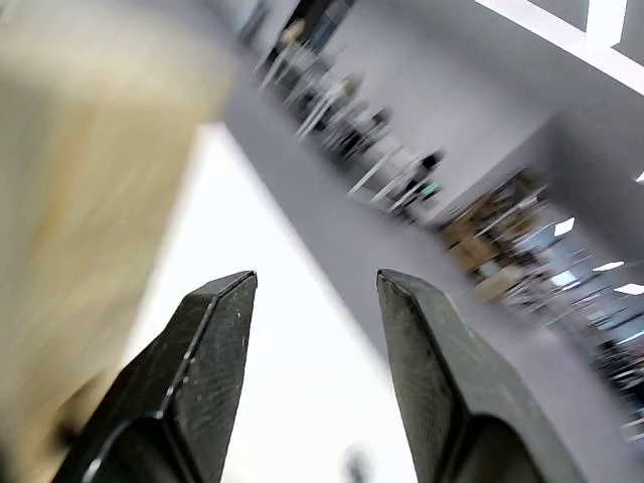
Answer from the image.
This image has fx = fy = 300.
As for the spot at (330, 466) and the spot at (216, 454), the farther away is the spot at (330, 466).
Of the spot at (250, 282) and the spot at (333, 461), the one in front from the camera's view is the spot at (250, 282).
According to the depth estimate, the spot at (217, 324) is 2.7 inches from the camera.
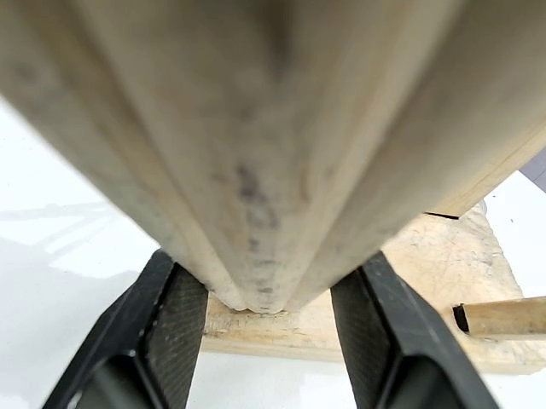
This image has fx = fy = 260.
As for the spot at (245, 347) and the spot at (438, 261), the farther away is the spot at (438, 261).
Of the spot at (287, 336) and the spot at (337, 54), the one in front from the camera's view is the spot at (337, 54).
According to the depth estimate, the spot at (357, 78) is 1.2 inches from the camera.
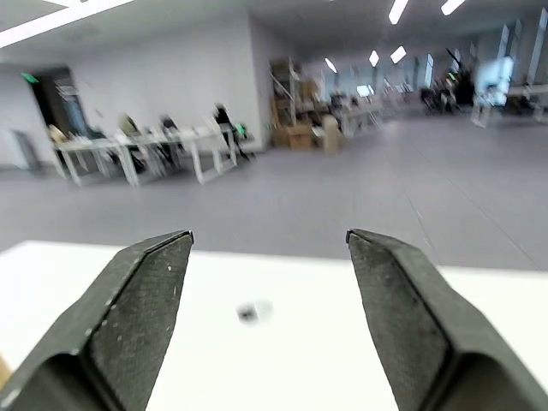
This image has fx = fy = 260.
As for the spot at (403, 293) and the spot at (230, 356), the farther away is the spot at (230, 356).
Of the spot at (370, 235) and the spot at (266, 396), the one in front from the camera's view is the spot at (370, 235).
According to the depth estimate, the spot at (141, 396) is 2.5 inches from the camera.
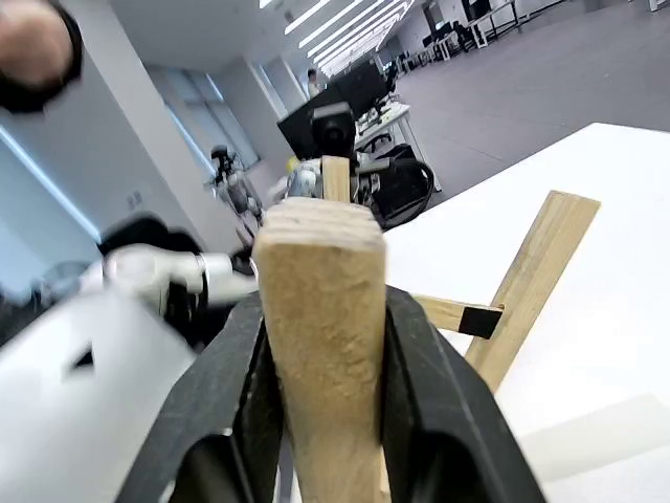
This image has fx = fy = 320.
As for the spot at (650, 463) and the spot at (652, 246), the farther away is the spot at (652, 246).
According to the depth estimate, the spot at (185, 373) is 2.4 inches from the camera.
